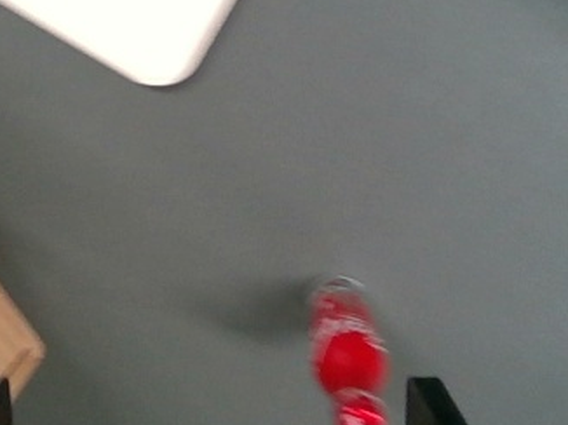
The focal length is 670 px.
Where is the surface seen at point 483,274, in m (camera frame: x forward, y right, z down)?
(0.599, 0.172, 0.053)

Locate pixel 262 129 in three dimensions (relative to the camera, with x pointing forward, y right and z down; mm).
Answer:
(558, -19, -70)

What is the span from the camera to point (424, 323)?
611 mm

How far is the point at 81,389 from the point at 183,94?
0.950ft

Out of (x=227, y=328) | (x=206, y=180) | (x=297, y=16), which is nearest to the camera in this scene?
(x=297, y=16)

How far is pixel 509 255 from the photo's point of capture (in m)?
0.595

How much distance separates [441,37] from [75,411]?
18.34 inches

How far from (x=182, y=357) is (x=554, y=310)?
333mm

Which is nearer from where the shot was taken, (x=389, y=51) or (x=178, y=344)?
(x=389, y=51)

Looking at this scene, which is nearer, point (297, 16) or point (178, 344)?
point (297, 16)

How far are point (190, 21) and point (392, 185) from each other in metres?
0.217

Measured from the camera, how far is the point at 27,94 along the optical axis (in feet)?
1.783

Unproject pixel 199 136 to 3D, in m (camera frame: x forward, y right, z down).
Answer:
(0.559, -0.071, -0.064)

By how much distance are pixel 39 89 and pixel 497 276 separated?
423mm

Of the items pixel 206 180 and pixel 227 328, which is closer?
pixel 206 180

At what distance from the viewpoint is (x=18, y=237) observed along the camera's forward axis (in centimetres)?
57.8

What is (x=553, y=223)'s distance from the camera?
0.588m

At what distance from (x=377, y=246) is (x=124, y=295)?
0.741 ft

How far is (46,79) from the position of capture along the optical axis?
54.0 centimetres

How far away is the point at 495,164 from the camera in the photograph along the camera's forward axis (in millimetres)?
572

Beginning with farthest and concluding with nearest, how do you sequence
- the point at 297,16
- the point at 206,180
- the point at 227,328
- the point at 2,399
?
the point at 227,328, the point at 206,180, the point at 297,16, the point at 2,399

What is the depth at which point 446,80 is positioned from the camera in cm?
55.2

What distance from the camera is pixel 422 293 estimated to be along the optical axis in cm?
60.3
